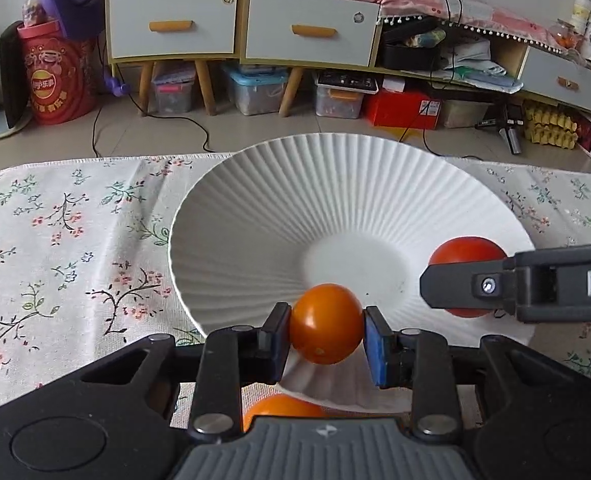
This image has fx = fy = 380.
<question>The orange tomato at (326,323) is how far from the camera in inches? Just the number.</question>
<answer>5.3</answer>
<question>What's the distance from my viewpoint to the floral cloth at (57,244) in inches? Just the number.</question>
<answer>9.2</answer>
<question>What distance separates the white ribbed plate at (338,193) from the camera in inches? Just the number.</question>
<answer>10.5</answer>
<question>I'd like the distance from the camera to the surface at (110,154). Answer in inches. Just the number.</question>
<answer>36.4</answer>
